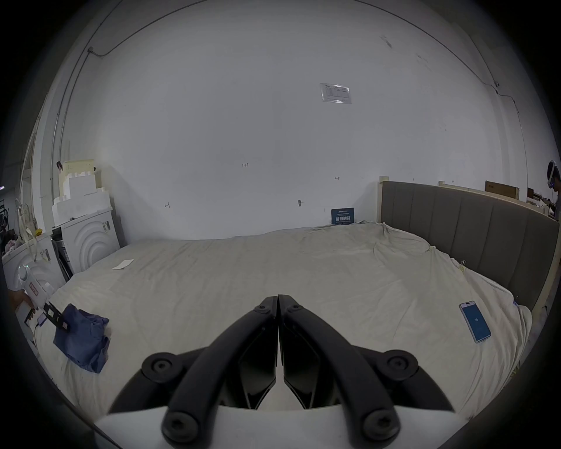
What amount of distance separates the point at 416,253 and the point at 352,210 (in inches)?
24.32

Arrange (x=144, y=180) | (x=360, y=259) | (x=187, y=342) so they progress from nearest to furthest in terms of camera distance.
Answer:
(x=187, y=342) → (x=360, y=259) → (x=144, y=180)

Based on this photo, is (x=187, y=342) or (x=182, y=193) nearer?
(x=187, y=342)

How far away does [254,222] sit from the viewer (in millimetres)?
1119

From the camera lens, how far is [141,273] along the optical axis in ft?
1.923

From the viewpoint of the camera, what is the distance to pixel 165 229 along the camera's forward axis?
110.9cm

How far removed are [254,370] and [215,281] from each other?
1.852ft

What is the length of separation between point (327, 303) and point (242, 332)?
424mm

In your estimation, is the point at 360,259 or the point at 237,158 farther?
the point at 237,158

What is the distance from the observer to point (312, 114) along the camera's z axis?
939 millimetres

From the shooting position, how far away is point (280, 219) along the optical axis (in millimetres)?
1121

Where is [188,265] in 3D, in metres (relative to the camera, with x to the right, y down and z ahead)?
(-0.432, 0.189, 0.691)

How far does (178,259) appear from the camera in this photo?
2.464ft

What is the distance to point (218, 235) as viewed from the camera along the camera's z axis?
1133mm

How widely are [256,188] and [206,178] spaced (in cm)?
36.0

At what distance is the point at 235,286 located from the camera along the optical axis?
531 millimetres

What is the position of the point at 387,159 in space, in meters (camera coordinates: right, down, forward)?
(0.802, -0.494, 1.028)

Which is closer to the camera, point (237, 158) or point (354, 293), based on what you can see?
point (354, 293)

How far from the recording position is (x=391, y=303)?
1.190 feet

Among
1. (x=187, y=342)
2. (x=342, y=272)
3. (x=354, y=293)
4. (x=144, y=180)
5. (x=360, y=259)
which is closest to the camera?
(x=187, y=342)

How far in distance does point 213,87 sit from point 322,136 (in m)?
0.851

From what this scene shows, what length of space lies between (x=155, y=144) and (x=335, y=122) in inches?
52.21

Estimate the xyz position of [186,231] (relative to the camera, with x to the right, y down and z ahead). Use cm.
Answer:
(-70.4, 4.6, 111.6)
